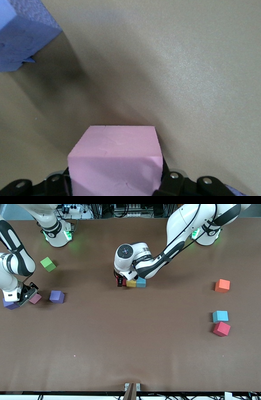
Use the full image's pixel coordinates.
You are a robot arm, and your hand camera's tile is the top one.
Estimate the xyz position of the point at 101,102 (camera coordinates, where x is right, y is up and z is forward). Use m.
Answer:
(-0.028, -0.004, 0.165)

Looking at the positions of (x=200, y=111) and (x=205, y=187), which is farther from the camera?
(x=200, y=111)

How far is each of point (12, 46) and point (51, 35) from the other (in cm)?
3.3

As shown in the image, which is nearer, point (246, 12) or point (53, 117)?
point (246, 12)

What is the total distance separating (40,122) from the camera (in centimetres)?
17.3

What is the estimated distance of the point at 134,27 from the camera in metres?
0.15

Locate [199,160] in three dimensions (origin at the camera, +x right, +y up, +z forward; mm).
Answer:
(67, -61, 169)

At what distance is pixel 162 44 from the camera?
151 mm

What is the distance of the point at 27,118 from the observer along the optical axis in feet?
0.57

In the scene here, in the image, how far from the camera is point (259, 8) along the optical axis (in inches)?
5.53

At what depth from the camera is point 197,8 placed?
143 mm

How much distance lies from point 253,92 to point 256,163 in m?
0.07

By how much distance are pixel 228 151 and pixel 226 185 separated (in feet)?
0.12

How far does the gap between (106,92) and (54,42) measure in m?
0.07

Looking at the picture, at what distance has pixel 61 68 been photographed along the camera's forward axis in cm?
16.1

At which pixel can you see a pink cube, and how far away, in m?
(115,166), 0.108 m

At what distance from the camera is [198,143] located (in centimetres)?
16.6

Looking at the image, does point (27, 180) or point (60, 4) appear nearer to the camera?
point (27, 180)
